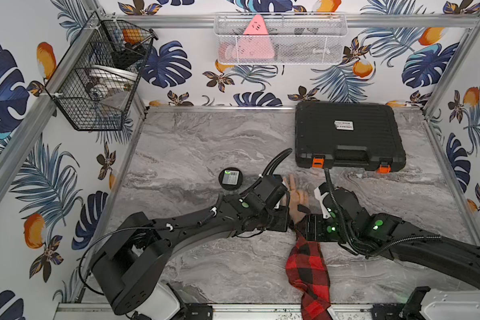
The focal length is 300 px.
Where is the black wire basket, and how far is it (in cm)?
(92, 88), 85.2 cm
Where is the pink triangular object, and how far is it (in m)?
(256, 38), 0.941 m
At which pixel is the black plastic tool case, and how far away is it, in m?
(358, 136), 1.065 m
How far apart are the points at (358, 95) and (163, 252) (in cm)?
101.6
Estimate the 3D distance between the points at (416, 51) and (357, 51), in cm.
20.8
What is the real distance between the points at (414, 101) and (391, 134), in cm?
31.1
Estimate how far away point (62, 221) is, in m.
0.804
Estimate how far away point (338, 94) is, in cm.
123.1
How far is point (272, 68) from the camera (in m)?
1.134
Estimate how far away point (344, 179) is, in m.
1.034
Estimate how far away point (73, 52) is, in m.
0.825
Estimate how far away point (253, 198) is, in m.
0.687
